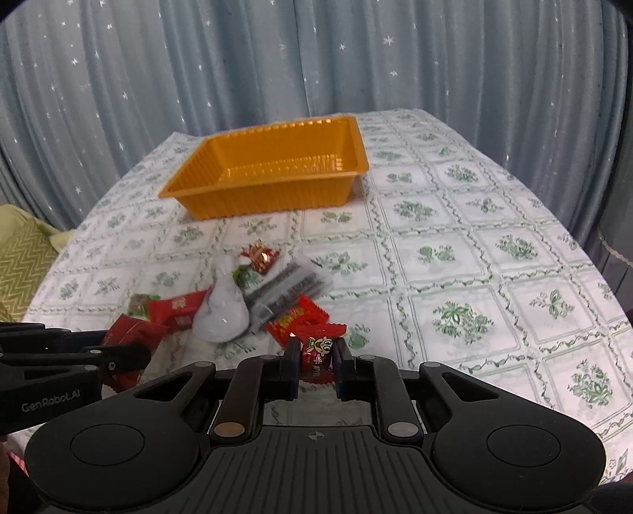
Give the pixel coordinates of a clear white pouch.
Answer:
(222,312)

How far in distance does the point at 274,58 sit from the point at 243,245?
2.067 feet

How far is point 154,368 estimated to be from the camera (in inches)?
9.11

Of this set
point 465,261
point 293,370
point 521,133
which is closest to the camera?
point 293,370

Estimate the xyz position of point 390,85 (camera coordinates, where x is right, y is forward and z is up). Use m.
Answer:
(0.215, 0.712, 0.543)

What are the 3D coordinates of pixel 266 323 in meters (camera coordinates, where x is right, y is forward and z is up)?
(-0.040, 0.238, -0.041)

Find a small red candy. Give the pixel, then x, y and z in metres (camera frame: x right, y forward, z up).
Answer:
(318,348), at (0.001, 0.130, -0.034)

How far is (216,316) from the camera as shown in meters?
0.230

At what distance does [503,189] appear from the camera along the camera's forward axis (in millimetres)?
371

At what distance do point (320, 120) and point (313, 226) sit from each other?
0.751 ft

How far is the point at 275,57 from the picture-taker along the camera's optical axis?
2.116ft

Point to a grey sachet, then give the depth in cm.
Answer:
(285, 288), 25.6 cm

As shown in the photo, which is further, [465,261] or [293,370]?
[465,261]

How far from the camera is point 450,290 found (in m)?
0.254

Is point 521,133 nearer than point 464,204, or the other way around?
point 464,204

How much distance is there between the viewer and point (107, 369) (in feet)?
0.438

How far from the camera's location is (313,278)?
263 mm

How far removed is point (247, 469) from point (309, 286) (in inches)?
8.48

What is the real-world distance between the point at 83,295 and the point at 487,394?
45.1cm

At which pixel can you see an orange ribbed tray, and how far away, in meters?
[222, 197], 0.362 meters

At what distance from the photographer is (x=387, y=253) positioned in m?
0.304
